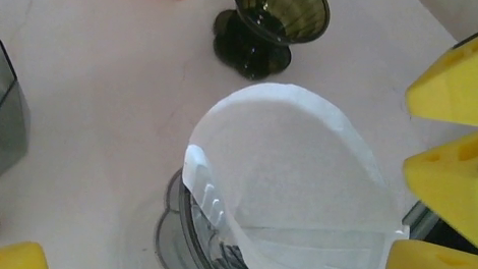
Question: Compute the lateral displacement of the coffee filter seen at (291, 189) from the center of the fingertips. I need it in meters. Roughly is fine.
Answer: 0.04 metres right, more or less.

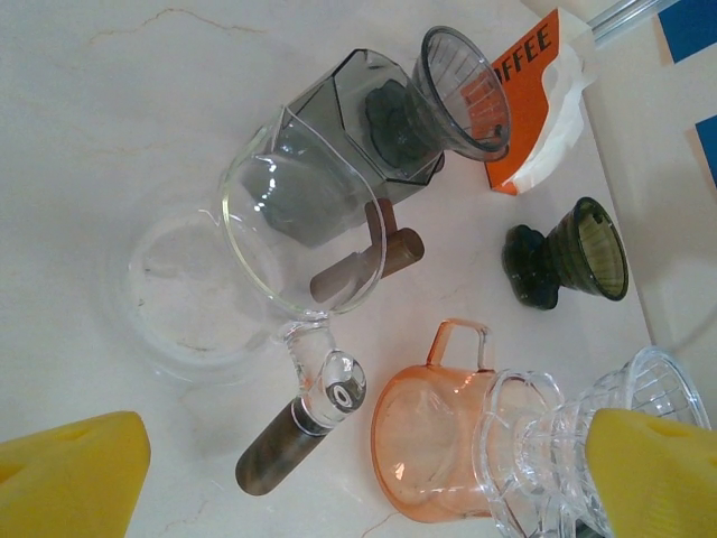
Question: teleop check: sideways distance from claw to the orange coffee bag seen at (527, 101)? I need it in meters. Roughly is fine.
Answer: Should be 0.16 metres right.

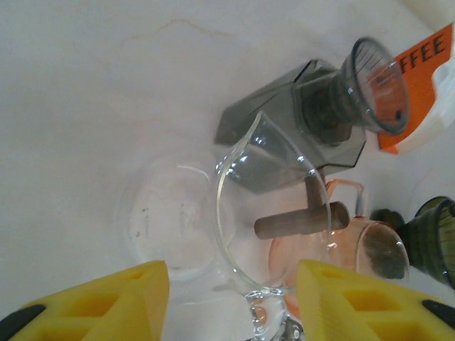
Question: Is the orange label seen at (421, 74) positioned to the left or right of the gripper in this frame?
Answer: Right for the orange label seen at (421, 74).

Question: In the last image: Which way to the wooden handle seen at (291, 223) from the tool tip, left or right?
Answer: The wooden handle seen at (291, 223)? right.

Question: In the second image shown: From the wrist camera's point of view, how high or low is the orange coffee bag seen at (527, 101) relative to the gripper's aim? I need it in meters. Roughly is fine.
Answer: Move 0.03 metres up.

